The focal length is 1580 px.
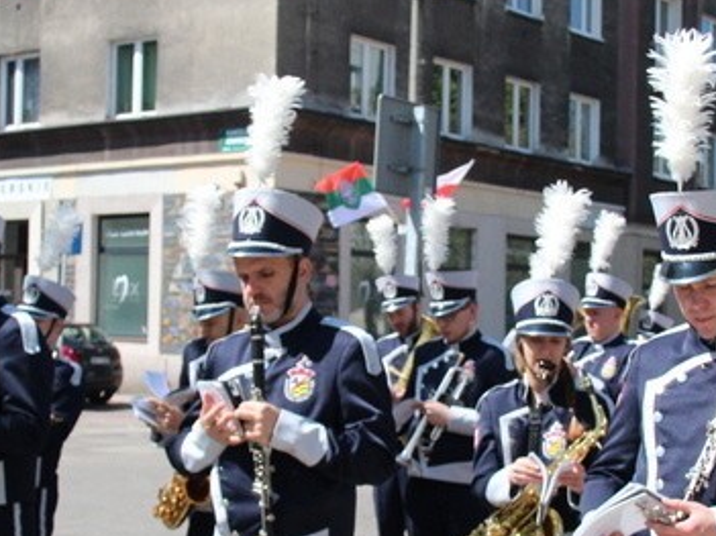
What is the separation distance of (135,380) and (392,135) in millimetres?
14497

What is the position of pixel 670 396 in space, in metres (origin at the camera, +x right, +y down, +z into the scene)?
(0.89, 0.37, 4.48)

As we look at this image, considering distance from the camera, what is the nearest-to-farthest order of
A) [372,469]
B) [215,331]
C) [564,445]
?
[372,469] → [564,445] → [215,331]

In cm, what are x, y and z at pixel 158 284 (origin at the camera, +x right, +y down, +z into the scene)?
(-387, 32, 3046)

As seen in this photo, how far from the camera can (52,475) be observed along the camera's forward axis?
856 cm

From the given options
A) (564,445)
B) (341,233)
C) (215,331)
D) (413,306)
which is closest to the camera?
(564,445)

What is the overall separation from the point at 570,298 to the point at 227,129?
2305 cm

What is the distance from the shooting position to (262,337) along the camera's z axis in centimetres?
514

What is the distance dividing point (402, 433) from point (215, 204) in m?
2.05

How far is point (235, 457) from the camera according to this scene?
520 cm

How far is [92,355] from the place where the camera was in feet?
92.3

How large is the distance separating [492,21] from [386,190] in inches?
682

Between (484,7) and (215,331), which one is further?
(484,7)

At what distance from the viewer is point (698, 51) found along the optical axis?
470 cm

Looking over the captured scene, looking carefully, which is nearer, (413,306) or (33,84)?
(413,306)

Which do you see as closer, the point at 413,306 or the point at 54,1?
the point at 413,306

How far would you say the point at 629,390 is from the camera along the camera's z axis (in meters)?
4.68

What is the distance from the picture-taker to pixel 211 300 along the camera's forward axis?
859 centimetres

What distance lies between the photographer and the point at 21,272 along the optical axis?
33.0 meters

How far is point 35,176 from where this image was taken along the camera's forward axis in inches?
1266

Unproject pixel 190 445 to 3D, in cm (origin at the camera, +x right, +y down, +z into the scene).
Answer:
(-55, 59, 517)

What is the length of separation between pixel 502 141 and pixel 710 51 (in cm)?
2968

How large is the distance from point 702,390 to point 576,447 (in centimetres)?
154
